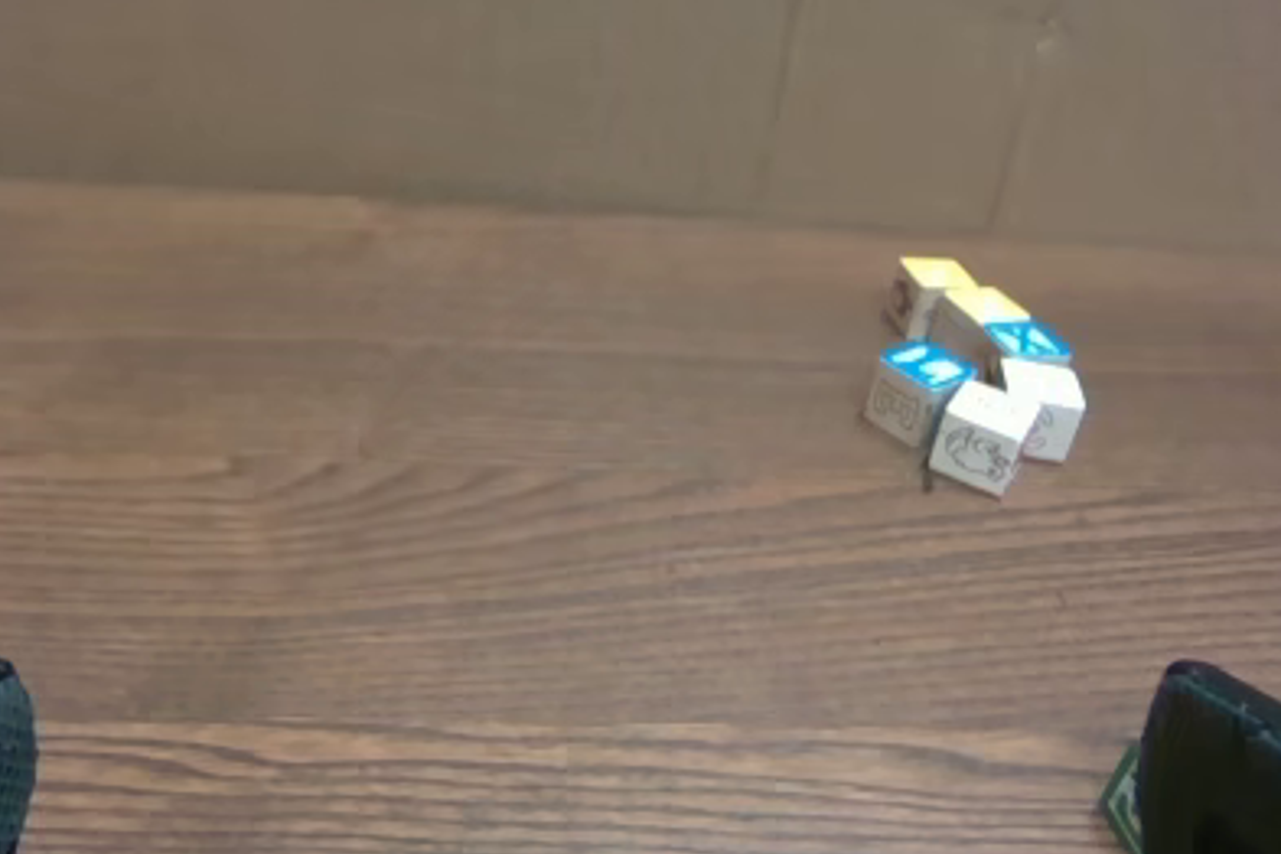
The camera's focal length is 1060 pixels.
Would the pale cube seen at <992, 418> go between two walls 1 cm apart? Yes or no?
No.
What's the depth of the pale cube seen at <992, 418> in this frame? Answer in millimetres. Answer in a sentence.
Measured from the camera, the pale cube seen at <992, 418> is 404 mm away.
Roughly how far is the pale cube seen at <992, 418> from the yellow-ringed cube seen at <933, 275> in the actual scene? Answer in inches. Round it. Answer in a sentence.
The yellow-ringed cube seen at <933, 275> lies at a distance from the pale cube seen at <992, 418> of about 5 in.
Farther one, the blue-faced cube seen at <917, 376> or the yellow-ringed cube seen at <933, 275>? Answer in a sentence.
Between the yellow-ringed cube seen at <933, 275> and the blue-faced cube seen at <917, 376>, the one that lies farther from the camera is the yellow-ringed cube.
